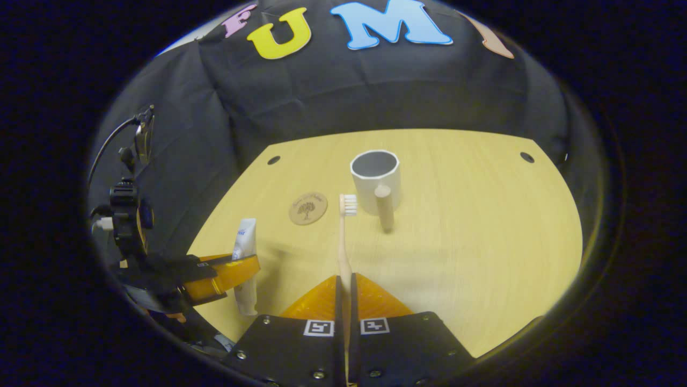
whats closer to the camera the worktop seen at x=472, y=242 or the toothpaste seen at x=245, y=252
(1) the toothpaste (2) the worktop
1
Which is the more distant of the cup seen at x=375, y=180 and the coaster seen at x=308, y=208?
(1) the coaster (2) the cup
1
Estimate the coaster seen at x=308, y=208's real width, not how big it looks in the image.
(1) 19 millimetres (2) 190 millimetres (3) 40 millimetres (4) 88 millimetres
4
